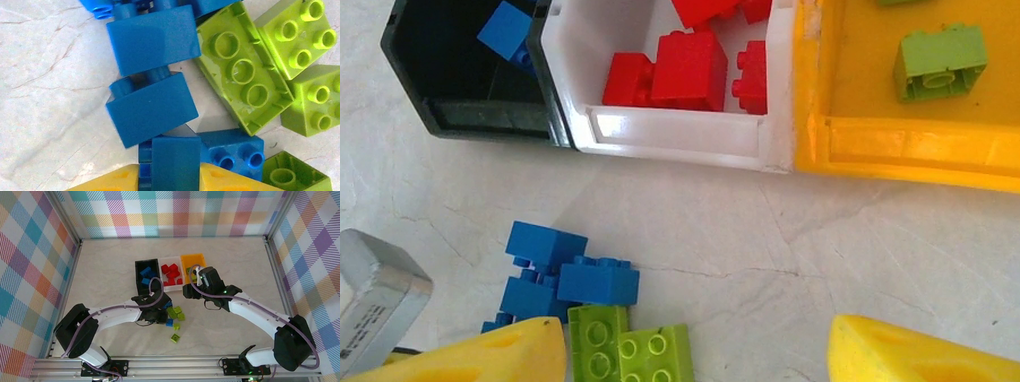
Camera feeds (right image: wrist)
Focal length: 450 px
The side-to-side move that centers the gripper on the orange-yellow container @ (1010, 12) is 15.5 centimeters to the right.
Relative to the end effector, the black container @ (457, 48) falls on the left.
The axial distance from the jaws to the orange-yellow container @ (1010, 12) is 16.1 centimeters.
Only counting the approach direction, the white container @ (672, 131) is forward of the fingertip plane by 13.9 centimeters.
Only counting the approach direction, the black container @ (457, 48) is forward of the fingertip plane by 23.4 centimeters.
